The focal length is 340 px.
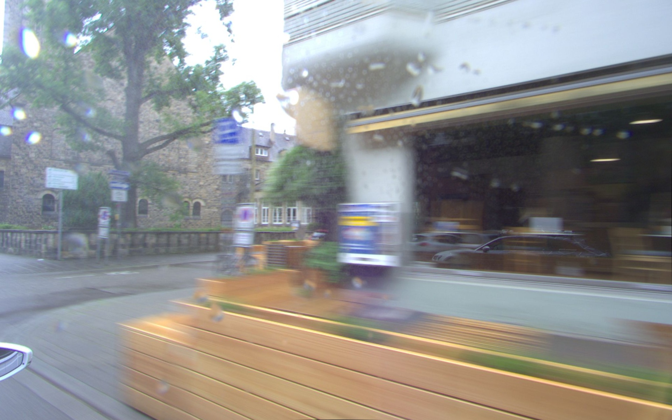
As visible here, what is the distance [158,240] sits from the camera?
17449 millimetres

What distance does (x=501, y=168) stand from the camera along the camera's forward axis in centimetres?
1106

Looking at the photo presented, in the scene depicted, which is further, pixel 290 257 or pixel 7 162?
pixel 7 162

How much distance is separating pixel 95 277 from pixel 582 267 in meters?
12.3

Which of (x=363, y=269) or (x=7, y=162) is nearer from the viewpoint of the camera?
(x=363, y=269)

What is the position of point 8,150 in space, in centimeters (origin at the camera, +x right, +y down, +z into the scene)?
(-2831, -549, 2965)

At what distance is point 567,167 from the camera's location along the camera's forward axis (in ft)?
28.2

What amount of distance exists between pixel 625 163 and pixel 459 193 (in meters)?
6.30

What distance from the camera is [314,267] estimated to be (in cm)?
614

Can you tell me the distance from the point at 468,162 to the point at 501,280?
287 inches

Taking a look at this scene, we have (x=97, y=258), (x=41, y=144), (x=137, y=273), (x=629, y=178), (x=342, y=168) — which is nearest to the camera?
(x=342, y=168)

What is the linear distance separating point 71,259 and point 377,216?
13909 millimetres

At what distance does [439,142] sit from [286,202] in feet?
15.4

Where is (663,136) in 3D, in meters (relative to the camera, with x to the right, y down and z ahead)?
(8.55, -2.01, 8.98)

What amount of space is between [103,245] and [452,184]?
16002mm

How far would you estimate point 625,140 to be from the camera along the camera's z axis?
9.39m

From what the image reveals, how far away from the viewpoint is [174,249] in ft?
59.2

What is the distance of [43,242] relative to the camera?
47.2 ft

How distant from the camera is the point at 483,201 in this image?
14674 mm

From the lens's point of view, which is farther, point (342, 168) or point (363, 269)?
point (342, 168)

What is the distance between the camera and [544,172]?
34.1ft

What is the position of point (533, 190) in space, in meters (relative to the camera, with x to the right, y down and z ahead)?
(6.03, -0.77, 10.54)

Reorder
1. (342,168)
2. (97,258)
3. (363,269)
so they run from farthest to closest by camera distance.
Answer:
(97,258), (342,168), (363,269)
